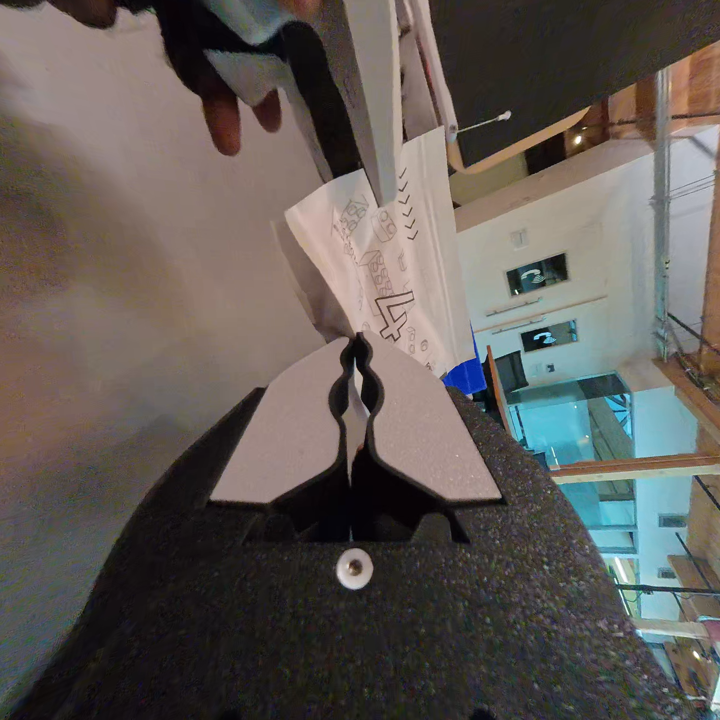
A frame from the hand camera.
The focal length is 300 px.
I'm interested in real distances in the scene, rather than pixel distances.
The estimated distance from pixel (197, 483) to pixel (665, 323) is 19 feet.
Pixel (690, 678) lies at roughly 16 feet from the camera.
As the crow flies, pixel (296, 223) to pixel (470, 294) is 17 feet.
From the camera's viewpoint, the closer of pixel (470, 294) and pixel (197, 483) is pixel (197, 483).
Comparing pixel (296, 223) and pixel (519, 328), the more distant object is pixel (519, 328).
